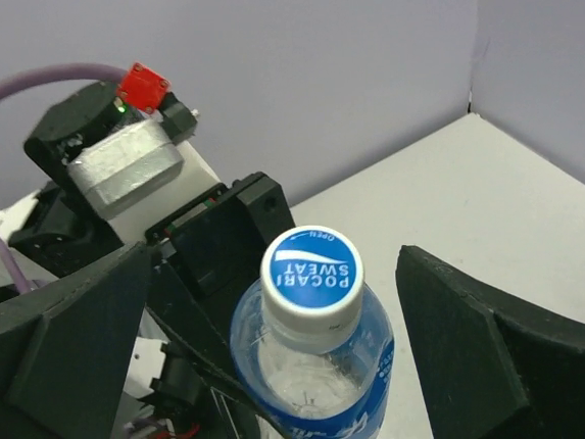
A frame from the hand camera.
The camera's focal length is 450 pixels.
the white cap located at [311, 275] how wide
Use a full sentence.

Side to side, the width of the white cap located at [311, 275] is about 27mm.

